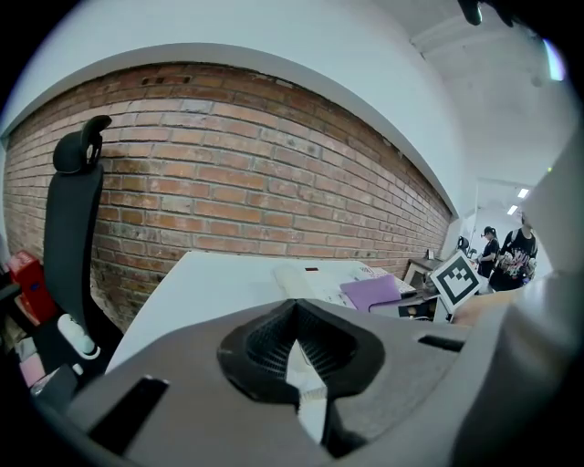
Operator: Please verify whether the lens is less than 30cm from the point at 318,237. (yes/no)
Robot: No
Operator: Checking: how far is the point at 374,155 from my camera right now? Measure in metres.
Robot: 0.603m
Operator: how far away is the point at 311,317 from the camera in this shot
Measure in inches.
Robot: 3.1in
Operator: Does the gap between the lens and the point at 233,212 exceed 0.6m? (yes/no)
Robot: No
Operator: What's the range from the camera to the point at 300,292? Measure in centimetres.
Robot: 23.1cm
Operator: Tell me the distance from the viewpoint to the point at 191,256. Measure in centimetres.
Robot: 39.3cm
